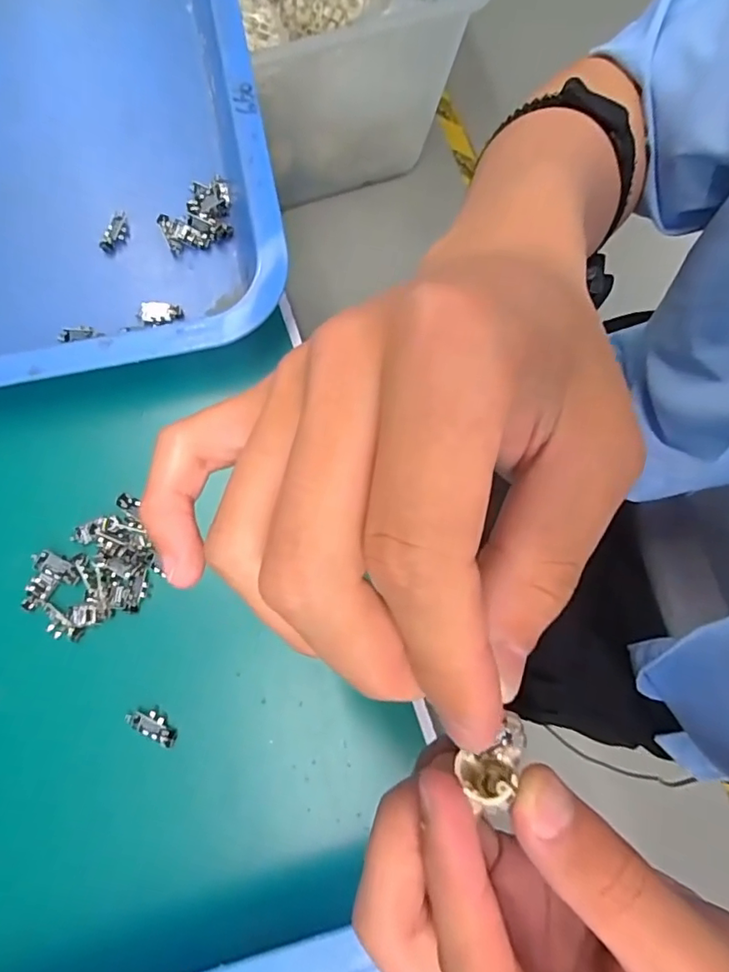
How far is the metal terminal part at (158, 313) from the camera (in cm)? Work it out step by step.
Edge pixels: (138, 314), (184, 314)
Actual size: about 2.7 cm
Size in the image = 184 - 138 = 46 px
Focal length: about 540 px
Depth = focal length * actual size / size in the image = 540 * 2.7 / 46 = 31.7 cm
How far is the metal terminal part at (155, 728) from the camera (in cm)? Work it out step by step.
Edge pixels: (126, 716), (174, 744)
Actual size: about 2.8 cm
Size in the image = sqrt((174 - 126)^2 + (744 - 716)^2) = 56 px
Depth = focal length * actual size / size in the image = 540 * 2.8 / 56 = 27.0 cm
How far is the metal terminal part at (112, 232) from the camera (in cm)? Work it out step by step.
Edge pixels: (126, 214), (104, 252)
Actual size: about 2.6 cm
Size in the image = sqrt((126 - 104)^2 + (252 - 214)^2) = 44 px
Depth = focal length * actual size / size in the image = 540 * 2.6 / 44 = 31.9 cm
